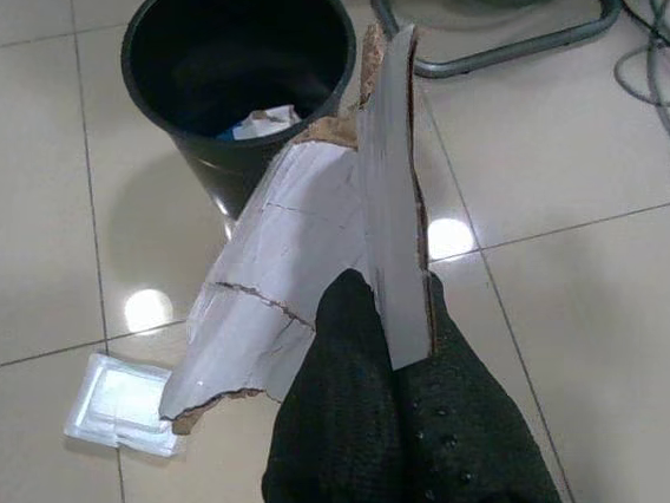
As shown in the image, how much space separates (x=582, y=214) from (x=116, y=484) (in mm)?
768

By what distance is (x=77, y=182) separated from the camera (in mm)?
735

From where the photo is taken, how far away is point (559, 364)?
663 mm

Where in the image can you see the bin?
[162, 110]

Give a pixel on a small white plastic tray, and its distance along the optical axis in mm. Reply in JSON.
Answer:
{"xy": [118, 399], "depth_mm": 625}

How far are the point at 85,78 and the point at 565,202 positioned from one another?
813 mm

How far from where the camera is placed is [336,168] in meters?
0.175

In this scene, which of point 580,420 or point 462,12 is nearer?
point 580,420

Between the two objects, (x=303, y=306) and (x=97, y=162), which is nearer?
(x=303, y=306)

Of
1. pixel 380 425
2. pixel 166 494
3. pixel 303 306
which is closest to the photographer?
pixel 380 425

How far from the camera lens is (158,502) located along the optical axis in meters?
0.586

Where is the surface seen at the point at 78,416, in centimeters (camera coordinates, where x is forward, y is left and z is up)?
(61.8, 33.5, -21.5)

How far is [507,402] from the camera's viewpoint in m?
0.064

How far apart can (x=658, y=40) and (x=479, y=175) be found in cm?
42.7

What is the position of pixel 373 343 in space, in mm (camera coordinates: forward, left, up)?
(68, -6, -13)

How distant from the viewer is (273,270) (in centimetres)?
16.1

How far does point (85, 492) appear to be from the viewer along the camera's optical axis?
588 millimetres

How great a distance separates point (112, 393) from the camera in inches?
24.71

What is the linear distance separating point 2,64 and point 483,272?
2.822ft
